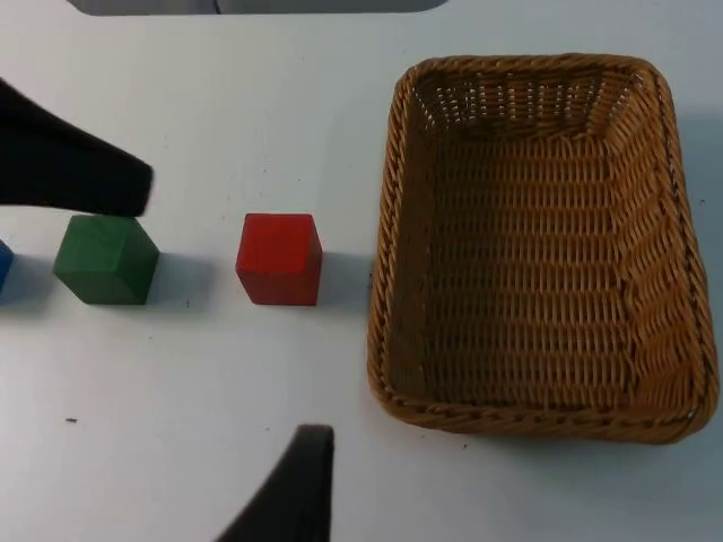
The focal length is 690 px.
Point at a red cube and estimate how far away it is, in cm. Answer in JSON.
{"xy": [279, 260], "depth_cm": 47.5}
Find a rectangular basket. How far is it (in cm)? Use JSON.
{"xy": [390, 283], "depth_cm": 44.4}
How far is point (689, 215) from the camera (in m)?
0.447
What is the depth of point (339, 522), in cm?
43.4
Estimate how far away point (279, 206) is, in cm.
56.6
